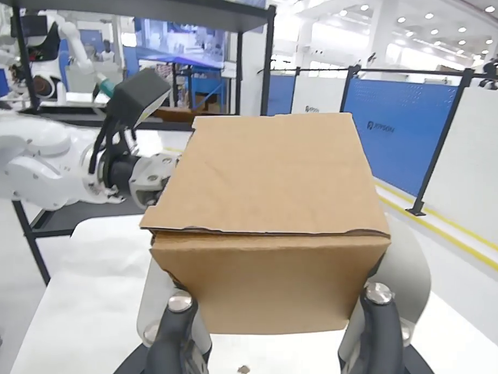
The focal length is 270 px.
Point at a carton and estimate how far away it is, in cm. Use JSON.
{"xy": [270, 217], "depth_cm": 8.8}
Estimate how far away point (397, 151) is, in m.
2.484
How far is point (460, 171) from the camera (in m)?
1.993
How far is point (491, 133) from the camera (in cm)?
174.7
